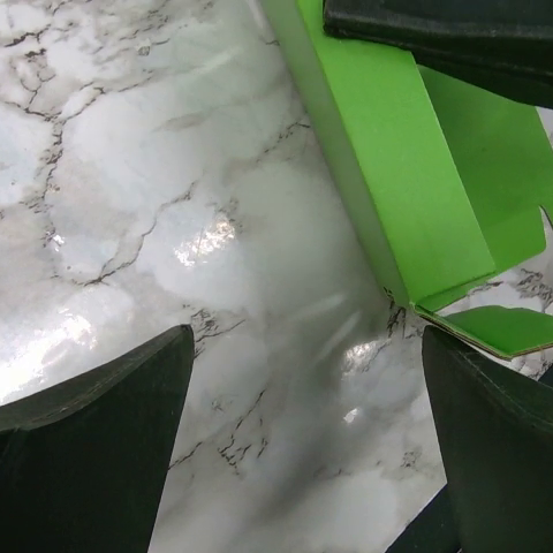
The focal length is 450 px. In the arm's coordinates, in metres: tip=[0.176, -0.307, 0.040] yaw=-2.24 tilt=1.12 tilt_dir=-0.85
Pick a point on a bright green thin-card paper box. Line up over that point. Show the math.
Bright green thin-card paper box: pixel (446, 172)
Where the gripper would land: (284, 344)
Offset right in the image ≈ 0.020 m
Offset up in the image ≈ 0.039 m
Image right, in the arm's axes = (cos(yaw), sin(yaw)) = (cos(-2.24), sin(-2.24)) = (-0.620, -0.784)
Image up, in the arm's axes = (-sin(yaw), cos(yaw)) = (0.784, -0.620)
Move = offset right · image right + offset up · image up = 0.020 · (-0.620, -0.784) + 0.039 · (0.784, -0.620) = (0.018, -0.040) m
Goal = tip + move = (0.176, -0.307) + (0.018, -0.040) = (0.194, -0.347) m
Distance to move = √(0.018² + (-0.040)²) = 0.044 m
Already lined up (within 0.02 m)? 0.044 ≥ 0.02, so no
